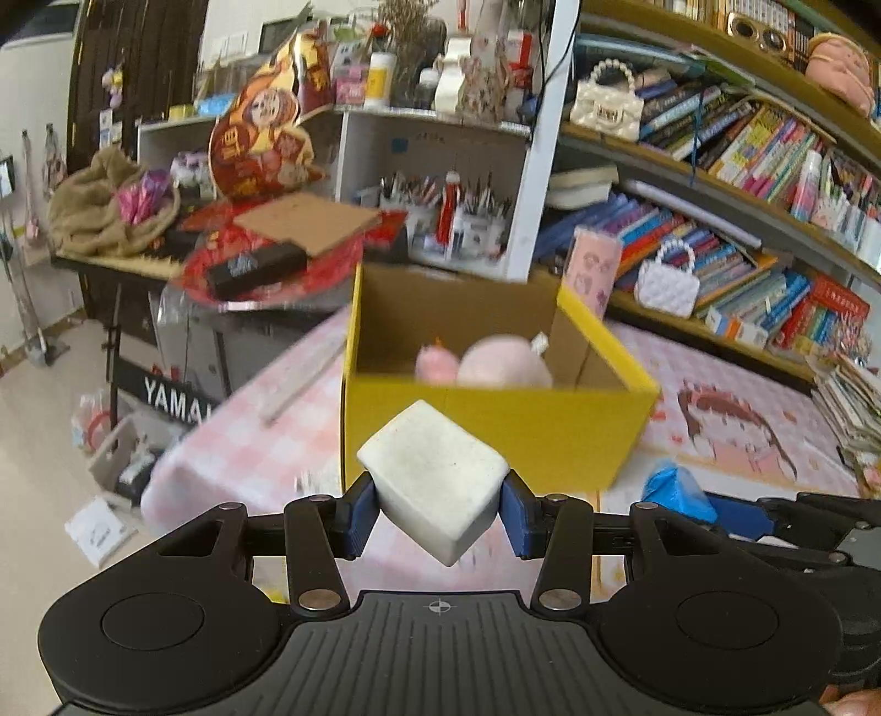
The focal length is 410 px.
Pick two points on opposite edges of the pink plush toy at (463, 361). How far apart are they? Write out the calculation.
Actual span ≈ 11.9 cm
Opposite edges: (416, 361), (543, 361)
Span in the image = 543 - 416 = 127 px
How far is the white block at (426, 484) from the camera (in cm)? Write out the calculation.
Actual span ≈ 4.1 cm
Opposite edges: (394, 523), (469, 434)
Span in the image = √((469 - 394)² + (523 - 434)²) = 116 px
Distance from the camera = focal length × actual span / span in the image = 410 × 4.1 / 116 = 14.5 cm
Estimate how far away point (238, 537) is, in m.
0.078
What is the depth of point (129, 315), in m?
1.494
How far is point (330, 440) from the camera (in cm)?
35.8
